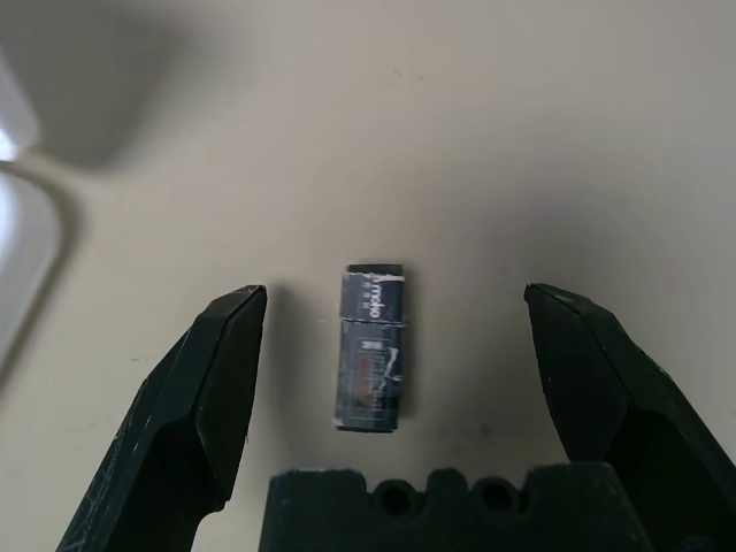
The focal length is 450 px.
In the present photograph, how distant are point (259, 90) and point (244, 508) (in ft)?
0.36

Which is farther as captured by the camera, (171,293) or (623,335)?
(171,293)

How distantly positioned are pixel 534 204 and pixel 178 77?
0.343 feet

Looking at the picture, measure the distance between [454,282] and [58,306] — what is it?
105 mm

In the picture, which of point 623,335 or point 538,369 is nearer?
point 623,335

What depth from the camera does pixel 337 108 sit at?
125 millimetres

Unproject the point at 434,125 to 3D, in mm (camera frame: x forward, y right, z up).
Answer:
(123, 20, 41)

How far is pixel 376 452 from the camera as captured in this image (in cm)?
11.4

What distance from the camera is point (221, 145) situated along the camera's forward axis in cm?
12.4

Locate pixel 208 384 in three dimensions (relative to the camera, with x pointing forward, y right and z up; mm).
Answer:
(80, -27, -19)

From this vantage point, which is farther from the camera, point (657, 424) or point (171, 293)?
point (171, 293)

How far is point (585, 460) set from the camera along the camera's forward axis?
0.09m

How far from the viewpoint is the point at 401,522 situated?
57mm

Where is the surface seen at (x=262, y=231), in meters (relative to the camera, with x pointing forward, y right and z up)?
(0.121, -0.026, 0.012)

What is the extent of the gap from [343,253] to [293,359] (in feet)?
0.10

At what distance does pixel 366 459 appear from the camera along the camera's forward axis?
11.3cm

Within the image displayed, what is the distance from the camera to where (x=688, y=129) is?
0.12 metres

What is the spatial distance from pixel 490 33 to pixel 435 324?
0.08 m

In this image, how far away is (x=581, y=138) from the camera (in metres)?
0.12

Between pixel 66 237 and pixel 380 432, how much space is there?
98 mm

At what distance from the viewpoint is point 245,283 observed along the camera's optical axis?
0.12 meters
